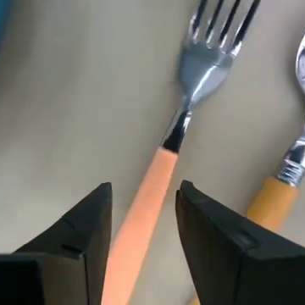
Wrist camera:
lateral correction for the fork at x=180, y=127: Right.
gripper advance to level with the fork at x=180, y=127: 28mm.
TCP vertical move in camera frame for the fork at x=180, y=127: Up.
